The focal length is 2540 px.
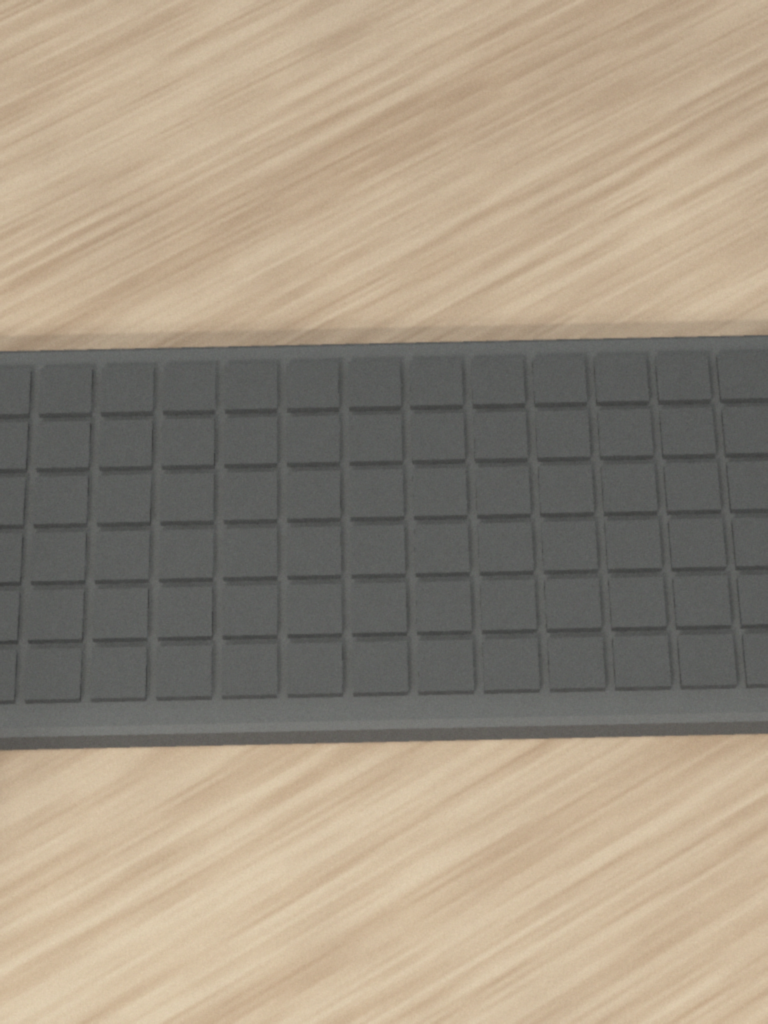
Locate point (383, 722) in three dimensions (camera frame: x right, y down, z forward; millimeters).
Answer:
(0, 61, 733)

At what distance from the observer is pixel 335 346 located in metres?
0.791

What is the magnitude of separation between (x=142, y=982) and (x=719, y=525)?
0.708ft

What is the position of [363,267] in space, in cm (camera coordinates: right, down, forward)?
(-0.7, -7.9, 82.1)

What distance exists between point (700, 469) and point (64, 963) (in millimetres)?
238

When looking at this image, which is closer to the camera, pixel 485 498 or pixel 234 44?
pixel 485 498

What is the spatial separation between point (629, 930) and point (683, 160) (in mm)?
265

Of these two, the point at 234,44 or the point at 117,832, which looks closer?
the point at 117,832

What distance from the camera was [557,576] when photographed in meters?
0.754

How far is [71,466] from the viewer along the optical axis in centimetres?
76.9

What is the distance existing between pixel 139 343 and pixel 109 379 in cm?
2.9

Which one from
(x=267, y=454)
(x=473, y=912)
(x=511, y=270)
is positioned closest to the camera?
(x=473, y=912)

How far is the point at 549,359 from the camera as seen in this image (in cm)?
78.5

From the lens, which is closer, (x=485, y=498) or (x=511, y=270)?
(x=485, y=498)

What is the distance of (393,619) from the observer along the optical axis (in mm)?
745

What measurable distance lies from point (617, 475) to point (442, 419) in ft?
0.184

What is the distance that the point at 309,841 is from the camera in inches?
28.79

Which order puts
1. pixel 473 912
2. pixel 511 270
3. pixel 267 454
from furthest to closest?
pixel 511 270 → pixel 267 454 → pixel 473 912

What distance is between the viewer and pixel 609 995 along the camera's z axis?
710mm

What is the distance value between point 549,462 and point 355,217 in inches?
4.58

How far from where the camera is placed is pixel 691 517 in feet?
2.501

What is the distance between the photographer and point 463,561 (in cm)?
75.3

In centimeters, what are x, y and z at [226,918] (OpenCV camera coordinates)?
(-4.5, 11.5, 72.1)
